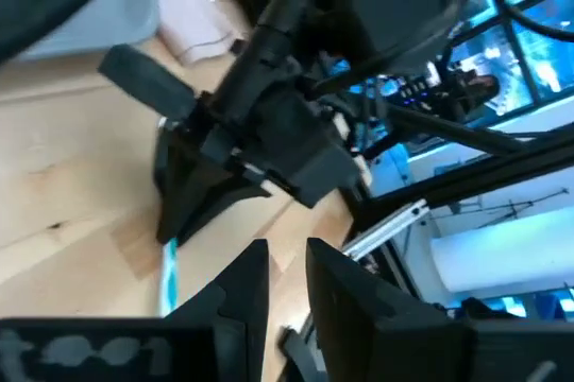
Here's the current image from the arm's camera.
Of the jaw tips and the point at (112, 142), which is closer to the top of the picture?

The point at (112, 142).

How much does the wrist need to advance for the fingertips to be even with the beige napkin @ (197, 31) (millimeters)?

304 mm.

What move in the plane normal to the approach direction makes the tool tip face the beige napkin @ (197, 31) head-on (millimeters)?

78 mm to the left, 94 mm up.

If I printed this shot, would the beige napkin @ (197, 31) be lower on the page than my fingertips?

No.

